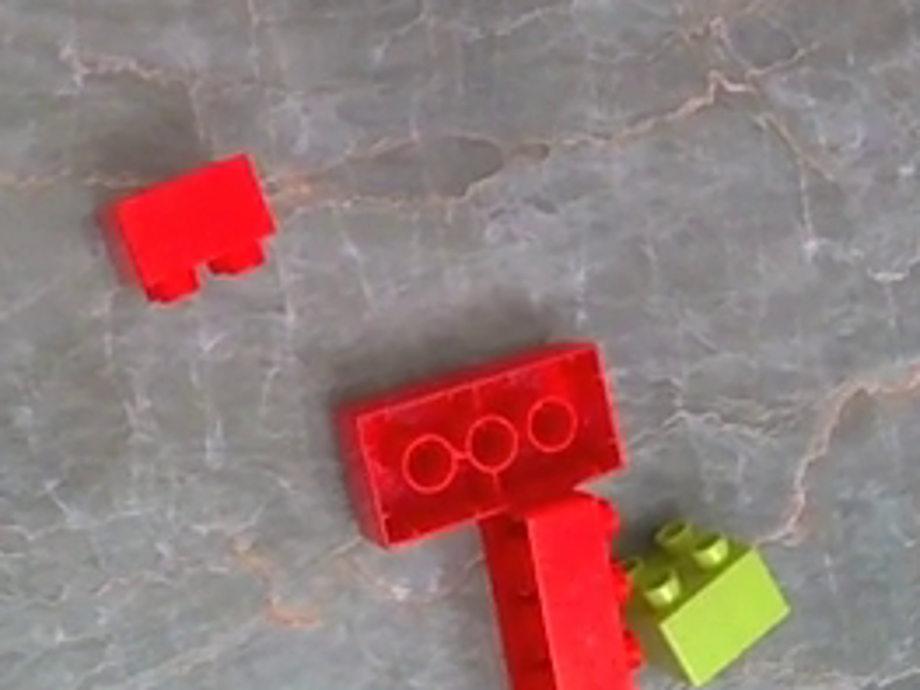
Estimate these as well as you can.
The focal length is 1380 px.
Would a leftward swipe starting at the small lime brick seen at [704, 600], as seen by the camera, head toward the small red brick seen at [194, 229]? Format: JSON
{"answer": "yes"}
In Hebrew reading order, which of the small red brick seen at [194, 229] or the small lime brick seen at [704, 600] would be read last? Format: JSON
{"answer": "the small red brick"}
